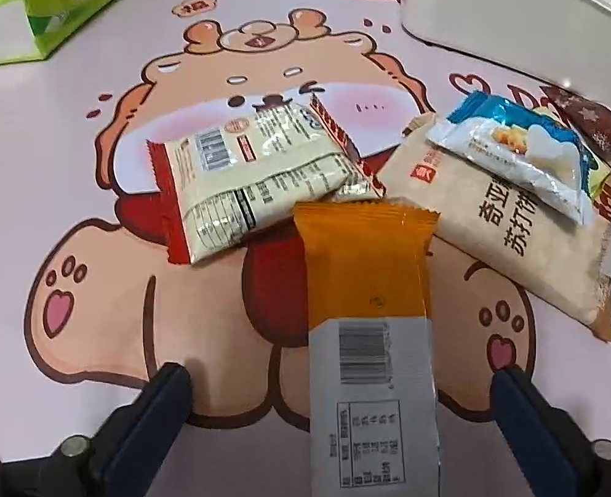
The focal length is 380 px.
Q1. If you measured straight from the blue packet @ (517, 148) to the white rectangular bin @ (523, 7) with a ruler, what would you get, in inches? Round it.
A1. 5

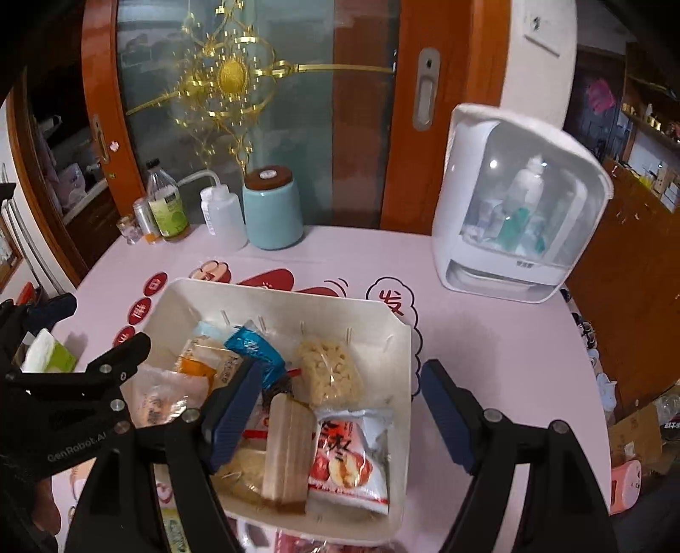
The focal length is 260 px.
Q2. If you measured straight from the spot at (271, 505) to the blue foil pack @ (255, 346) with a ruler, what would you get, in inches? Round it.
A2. 7

